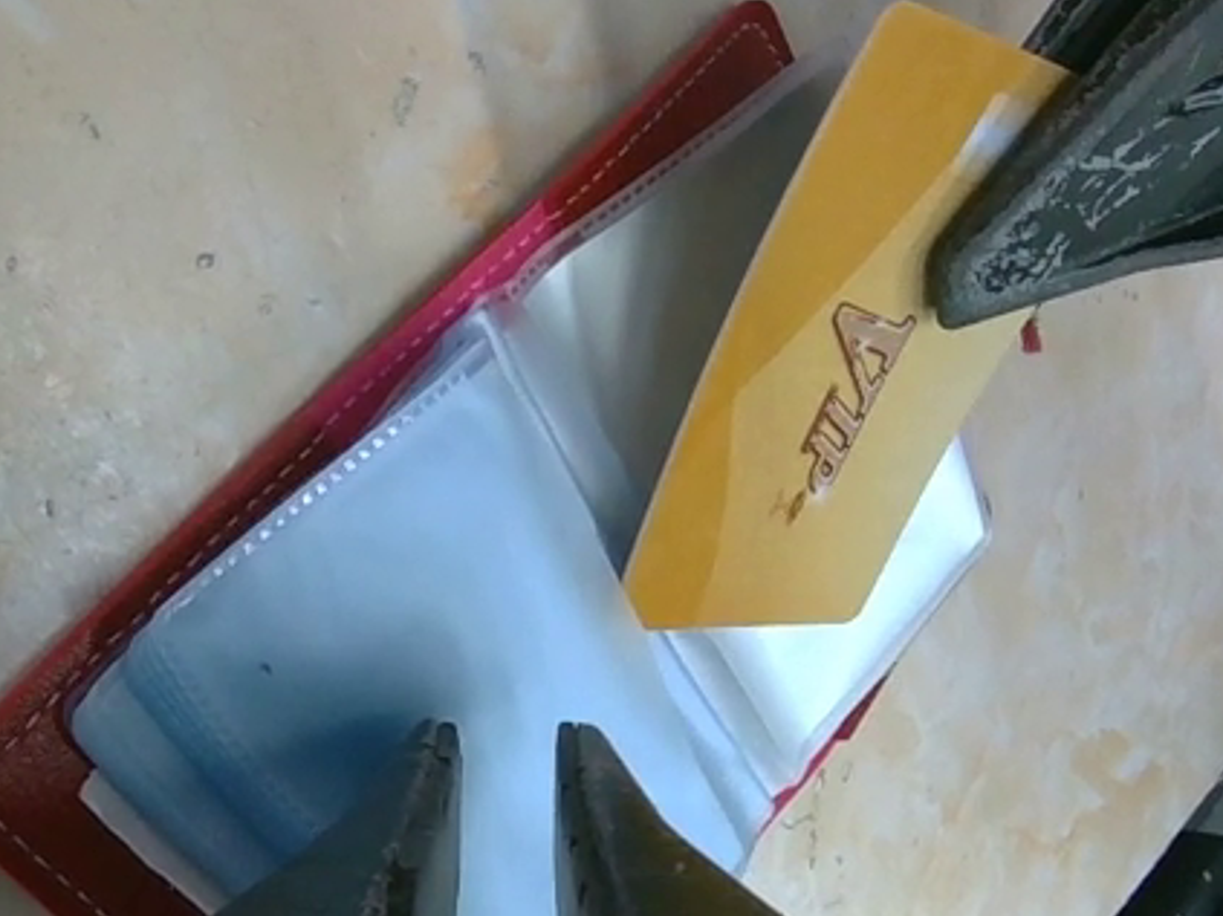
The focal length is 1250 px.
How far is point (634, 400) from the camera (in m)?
0.181
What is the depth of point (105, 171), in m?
0.129
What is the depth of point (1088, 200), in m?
0.156
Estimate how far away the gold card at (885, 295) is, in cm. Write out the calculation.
True span: about 8.1 cm
Edge pixels: (733, 624), (1002, 45)
Apparent span = sqrt((1002 - 733)^2 + (624 - 45)^2) = 638 px
Distance from the camera = focal length * true span / apparent span = 1250 * 8.1 / 638 = 15.9 cm
